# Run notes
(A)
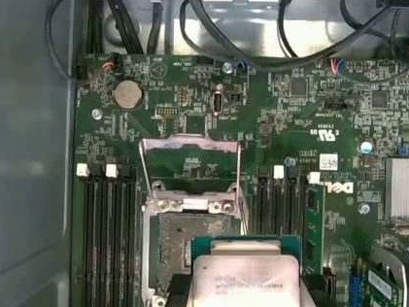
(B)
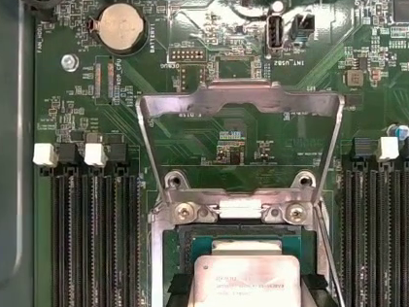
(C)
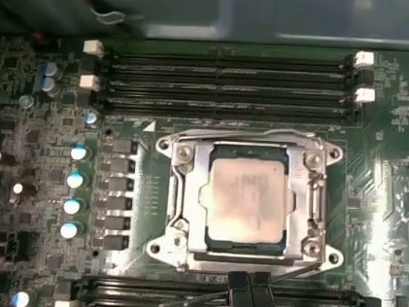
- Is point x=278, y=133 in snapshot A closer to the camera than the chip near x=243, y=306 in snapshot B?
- No
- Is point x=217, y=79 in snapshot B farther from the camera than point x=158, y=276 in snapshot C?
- No
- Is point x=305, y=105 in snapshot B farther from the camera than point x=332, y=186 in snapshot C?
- No
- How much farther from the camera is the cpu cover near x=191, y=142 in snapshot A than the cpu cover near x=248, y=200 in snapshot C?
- 75 mm
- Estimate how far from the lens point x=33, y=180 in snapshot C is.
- Approximately 218 mm
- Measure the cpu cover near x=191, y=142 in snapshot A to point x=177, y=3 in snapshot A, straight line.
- Approximately 110 mm
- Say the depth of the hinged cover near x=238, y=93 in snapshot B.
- Approximately 164 mm
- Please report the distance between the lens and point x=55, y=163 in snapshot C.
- Approximately 219 mm
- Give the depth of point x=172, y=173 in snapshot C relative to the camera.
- Approximately 209 mm
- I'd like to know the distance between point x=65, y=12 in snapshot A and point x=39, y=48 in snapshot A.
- Approximately 47 mm
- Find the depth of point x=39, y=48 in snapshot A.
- Approximately 236 mm
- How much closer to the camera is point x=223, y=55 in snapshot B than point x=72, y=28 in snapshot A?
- 114 mm
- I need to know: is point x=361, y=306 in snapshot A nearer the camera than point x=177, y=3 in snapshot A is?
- Yes
